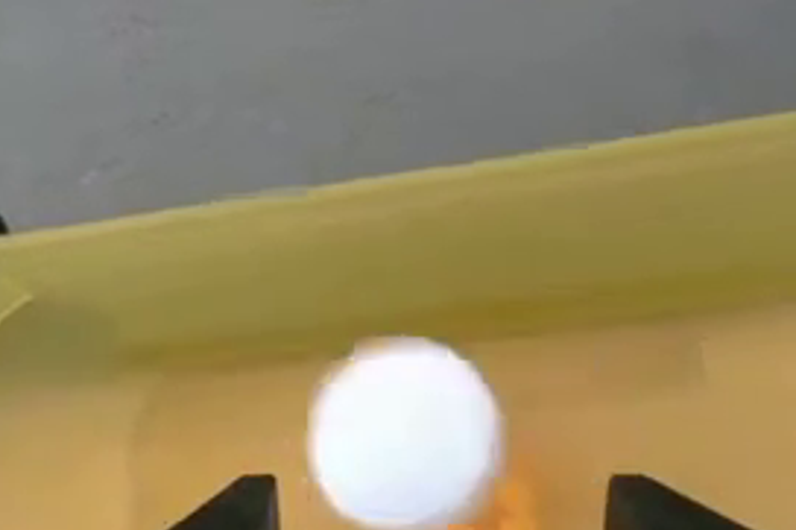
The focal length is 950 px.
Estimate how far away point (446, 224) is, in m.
0.133
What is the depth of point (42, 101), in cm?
127.1
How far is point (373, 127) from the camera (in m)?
1.126
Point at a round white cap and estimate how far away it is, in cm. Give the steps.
Pixel: (402, 420)
Endpoints: (308, 434), (501, 434)
Apparent size = 501 - 308 = 193 px
Physical size: about 2.6 cm
Distance = focal length * physical size / apparent size = 950 * 2.6 / 193 = 12.8 cm
